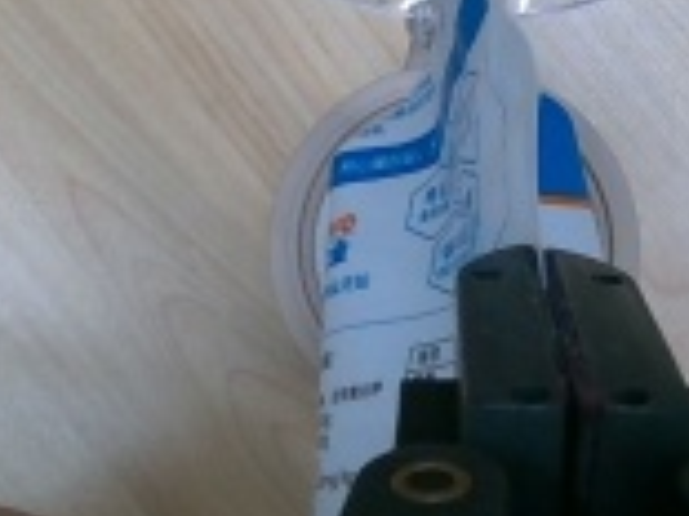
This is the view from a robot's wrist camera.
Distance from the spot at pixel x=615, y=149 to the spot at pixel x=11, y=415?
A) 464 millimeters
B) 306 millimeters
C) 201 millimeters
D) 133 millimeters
C
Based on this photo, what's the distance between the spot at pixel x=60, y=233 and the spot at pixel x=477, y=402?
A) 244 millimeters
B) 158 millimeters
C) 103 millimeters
A
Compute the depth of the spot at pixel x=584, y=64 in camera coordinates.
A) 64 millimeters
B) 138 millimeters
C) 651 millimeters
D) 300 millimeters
D
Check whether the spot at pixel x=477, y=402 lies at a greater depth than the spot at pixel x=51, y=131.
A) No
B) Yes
A
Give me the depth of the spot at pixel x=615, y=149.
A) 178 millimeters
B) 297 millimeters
B
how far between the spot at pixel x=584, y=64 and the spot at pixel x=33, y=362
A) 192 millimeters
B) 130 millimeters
A
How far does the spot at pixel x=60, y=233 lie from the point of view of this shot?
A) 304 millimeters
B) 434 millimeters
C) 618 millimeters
A
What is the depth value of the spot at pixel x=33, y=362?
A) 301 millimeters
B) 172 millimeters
A
